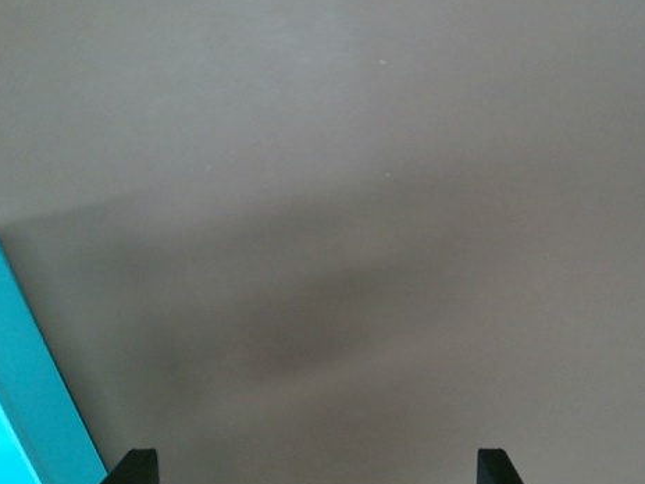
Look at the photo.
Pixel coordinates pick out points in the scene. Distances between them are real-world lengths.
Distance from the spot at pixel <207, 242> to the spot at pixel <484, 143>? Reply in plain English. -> 254mm or so.
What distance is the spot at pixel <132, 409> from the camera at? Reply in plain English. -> Close to 498mm.
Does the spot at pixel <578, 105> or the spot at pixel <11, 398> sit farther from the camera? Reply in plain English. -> That would be the spot at pixel <578, 105>.
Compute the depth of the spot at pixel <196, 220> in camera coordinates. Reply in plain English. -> The depth is 460mm.
